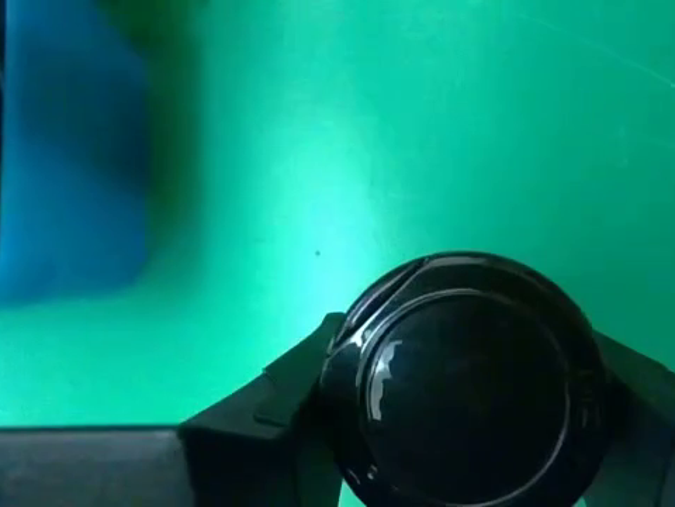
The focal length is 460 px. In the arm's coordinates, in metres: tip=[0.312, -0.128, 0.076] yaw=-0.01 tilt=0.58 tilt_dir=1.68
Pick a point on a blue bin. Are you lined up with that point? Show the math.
Blue bin: at (68, 247)
Spot straight below the gripper: (446, 336)
Gap right in the image: about -0.123 m
Gap up in the image: about 0.031 m
Image right, in the arm's axes = (cos(yaw), sin(yaw)) = (cos(-0.01), sin(-0.01)) = (1.000, -0.010)
Image up, in the arm's axes = (-sin(yaw), cos(yaw)) = (0.010, 1.000)
Move = gap right * image right + gap up * image up = -0.123 * (1.000, -0.010) + 0.031 * (0.010, 1.000) = (-0.123, 0.032) m
Target = tip + move = (0.312, -0.128) + (-0.123, 0.032) = (0.189, -0.096) m
Distance to move = sqrt((-0.123)^2 + 0.032^2) = 0.127 m
Lined up (within 0.02 m)? 0.127 >= 0.02, so no
